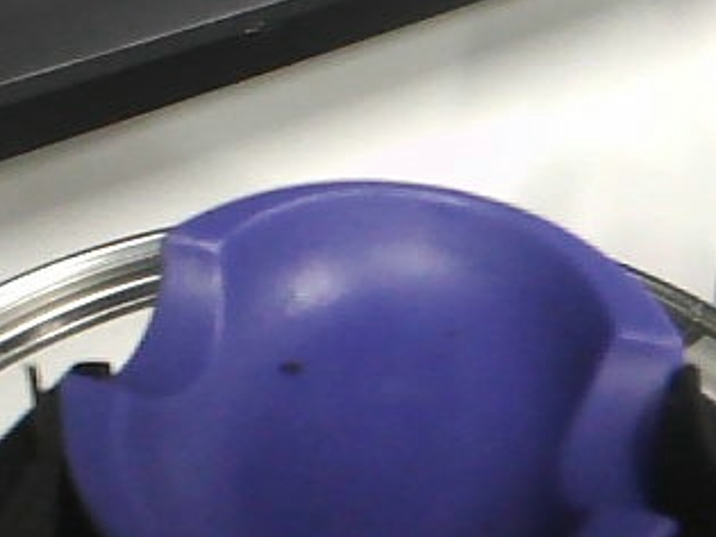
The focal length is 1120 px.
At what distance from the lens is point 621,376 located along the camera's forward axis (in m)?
0.111

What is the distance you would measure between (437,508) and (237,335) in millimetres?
27

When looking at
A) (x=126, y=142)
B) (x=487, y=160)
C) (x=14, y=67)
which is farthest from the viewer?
(x=487, y=160)

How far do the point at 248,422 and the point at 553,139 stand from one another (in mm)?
378

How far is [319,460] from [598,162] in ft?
1.314

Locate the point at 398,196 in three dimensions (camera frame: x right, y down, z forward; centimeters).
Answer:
(0.5, -0.8, 12.7)

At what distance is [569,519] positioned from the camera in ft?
0.339

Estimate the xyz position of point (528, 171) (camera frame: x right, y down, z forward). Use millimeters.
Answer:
(72, -40, 468)

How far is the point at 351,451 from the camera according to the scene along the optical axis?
0.109 meters

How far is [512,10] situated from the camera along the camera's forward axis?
0.437 meters

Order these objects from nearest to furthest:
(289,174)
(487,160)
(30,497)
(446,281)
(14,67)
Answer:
(30,497) → (446,281) → (14,67) → (289,174) → (487,160)

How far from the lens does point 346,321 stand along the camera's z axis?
12.0 centimetres

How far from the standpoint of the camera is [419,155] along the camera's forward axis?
436mm

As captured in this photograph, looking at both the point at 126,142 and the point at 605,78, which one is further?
the point at 605,78

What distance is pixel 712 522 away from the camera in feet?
0.335

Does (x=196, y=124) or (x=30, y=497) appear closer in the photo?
(x=30, y=497)

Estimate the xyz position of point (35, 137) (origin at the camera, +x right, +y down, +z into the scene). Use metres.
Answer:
(-0.082, -0.033, 0.285)

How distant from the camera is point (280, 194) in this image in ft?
0.413

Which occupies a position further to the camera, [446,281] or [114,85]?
[114,85]

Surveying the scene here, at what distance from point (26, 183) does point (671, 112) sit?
0.958 ft

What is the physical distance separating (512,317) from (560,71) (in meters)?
0.357

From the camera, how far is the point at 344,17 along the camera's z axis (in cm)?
31.8
